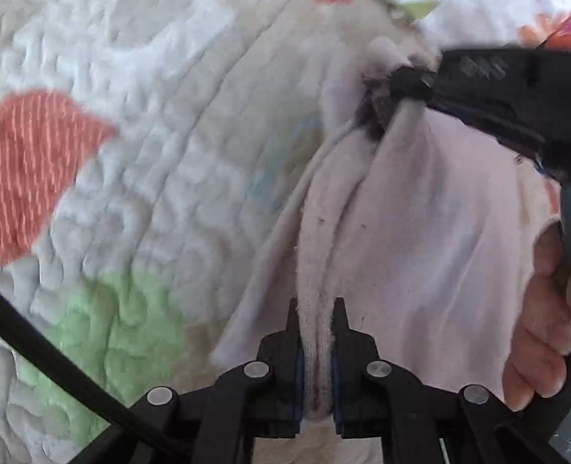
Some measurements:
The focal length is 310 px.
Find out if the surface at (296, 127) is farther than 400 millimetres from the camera No.
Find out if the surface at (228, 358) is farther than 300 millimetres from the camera No.
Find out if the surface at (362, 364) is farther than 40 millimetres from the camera Yes.
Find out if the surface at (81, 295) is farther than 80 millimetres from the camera Yes.
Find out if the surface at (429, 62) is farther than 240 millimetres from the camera Yes.
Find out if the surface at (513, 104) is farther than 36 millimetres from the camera Yes.
